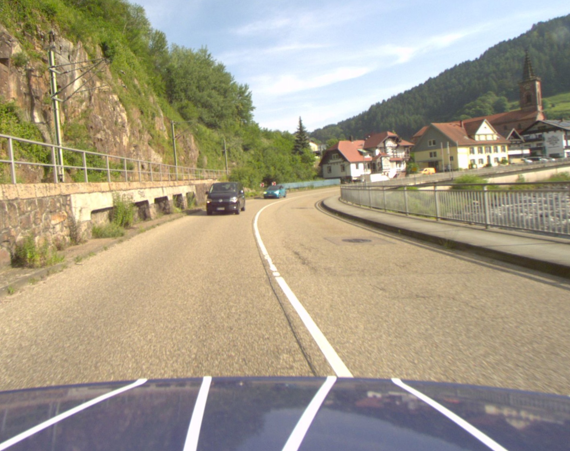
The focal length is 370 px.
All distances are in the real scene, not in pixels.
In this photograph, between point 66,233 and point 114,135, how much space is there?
22.3 meters

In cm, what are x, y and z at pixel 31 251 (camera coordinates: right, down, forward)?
(-493, 54, 635)

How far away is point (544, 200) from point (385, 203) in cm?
912

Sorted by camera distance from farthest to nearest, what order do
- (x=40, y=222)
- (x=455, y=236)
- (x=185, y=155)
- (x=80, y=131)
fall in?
(x=185, y=155) → (x=80, y=131) → (x=455, y=236) → (x=40, y=222)

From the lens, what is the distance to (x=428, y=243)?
10.7m

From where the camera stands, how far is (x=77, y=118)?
2446 centimetres

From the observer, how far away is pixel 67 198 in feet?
29.6

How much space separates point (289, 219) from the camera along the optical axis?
776 inches

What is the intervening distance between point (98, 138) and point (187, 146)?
2477cm

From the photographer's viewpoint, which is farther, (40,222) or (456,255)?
(456,255)

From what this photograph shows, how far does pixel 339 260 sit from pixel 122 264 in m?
5.00

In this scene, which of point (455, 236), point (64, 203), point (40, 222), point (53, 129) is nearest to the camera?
point (40, 222)

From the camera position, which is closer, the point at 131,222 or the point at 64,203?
the point at 64,203

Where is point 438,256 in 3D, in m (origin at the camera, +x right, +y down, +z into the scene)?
(3.41, 0.67, 9.69)

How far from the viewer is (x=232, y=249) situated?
1029 centimetres

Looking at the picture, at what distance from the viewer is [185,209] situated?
24.8 metres

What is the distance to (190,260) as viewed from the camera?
8.51 meters

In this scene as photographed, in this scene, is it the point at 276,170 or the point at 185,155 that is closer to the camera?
the point at 185,155

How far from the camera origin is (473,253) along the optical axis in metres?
8.97

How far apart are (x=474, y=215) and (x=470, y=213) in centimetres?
11

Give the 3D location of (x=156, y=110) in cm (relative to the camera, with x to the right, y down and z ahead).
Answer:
(-1607, -1421, 4229)

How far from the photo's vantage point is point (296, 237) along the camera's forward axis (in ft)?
41.6

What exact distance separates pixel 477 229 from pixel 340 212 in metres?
10.6
